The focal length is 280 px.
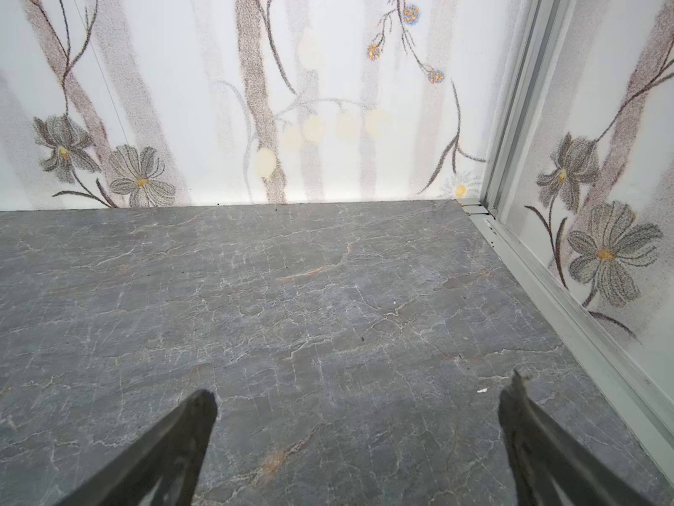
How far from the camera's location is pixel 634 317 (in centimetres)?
27.3

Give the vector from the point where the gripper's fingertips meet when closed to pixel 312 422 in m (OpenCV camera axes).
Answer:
(-0.021, 0.062, 0.107)

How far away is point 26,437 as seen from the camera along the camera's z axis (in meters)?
0.204

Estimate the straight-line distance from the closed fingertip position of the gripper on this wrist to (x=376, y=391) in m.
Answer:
0.134

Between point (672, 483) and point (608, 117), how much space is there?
0.308 m

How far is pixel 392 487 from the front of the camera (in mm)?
172

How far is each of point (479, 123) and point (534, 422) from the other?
477 mm

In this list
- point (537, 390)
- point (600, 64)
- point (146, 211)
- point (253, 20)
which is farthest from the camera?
point (146, 211)

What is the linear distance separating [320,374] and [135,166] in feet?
1.481

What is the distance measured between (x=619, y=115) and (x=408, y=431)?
0.358 metres

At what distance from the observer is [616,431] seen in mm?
187

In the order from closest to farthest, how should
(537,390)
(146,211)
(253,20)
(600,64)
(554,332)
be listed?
1. (537,390)
2. (554,332)
3. (600,64)
4. (253,20)
5. (146,211)

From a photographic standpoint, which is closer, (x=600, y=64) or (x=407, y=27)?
(x=600, y=64)

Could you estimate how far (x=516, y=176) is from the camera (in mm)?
442

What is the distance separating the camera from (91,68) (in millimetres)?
407

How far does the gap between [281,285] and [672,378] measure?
37.1cm

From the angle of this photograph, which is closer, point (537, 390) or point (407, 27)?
point (537, 390)

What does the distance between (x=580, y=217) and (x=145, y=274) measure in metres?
0.518

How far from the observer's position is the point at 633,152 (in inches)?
10.54

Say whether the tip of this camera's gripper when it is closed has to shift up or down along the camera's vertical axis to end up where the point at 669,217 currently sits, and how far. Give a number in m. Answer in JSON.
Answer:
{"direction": "up", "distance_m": 0.078}

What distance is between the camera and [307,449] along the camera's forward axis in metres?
0.190

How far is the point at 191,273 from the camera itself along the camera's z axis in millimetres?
335

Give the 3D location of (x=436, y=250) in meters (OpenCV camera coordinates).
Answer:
(0.126, -0.003, 0.356)

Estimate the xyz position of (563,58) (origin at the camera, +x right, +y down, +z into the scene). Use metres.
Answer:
(0.287, -0.230, 0.343)

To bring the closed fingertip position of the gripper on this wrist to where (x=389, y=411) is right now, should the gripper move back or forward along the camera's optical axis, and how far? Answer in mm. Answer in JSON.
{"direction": "forward", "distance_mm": 110}

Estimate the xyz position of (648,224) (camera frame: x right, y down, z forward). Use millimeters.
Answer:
(298, -25, 259)

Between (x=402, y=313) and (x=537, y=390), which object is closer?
(x=537, y=390)
